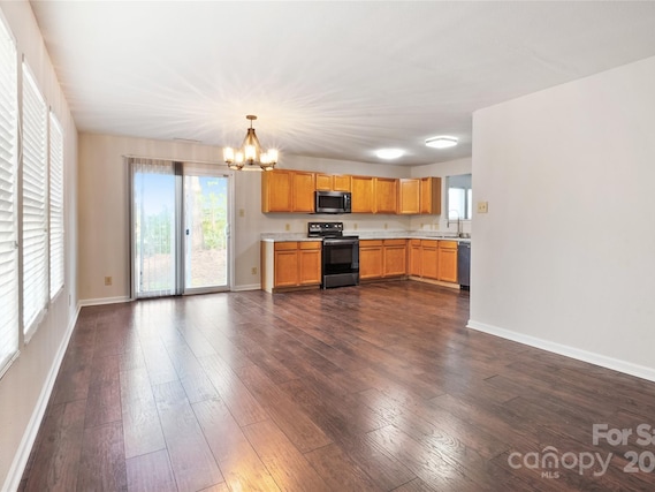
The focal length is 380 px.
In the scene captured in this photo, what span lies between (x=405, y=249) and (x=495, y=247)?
3692 mm

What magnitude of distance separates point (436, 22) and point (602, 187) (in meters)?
1.85

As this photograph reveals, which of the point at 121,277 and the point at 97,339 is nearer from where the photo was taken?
the point at 97,339

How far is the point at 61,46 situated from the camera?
269cm

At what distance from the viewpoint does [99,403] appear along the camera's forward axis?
94.4 inches

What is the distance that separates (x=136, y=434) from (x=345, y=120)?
11.7ft

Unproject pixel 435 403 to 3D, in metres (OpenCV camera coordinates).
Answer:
(0.66, 0.97, 2.33)

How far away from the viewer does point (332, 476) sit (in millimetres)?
1674

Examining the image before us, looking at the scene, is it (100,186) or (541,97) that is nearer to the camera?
(541,97)

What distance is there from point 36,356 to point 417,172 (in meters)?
7.00

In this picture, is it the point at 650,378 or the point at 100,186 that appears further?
the point at 100,186

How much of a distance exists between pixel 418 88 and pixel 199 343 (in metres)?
3.00

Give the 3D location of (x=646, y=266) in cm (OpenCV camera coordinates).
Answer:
(230, 15, 268)

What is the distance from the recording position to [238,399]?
2431 mm

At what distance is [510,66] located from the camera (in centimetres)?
285

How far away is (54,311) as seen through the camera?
3.02 m

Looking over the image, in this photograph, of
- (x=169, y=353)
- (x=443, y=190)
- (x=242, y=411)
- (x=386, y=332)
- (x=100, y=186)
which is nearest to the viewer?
(x=242, y=411)

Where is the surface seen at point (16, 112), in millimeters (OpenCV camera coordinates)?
(-1410, -607, 1807)

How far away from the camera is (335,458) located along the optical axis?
1803 millimetres

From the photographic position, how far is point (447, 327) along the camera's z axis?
13.2 ft

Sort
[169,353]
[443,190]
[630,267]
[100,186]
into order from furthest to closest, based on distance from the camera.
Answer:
1. [443,190]
2. [100,186]
3. [169,353]
4. [630,267]

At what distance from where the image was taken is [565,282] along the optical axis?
3.18m

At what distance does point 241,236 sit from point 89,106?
279 centimetres
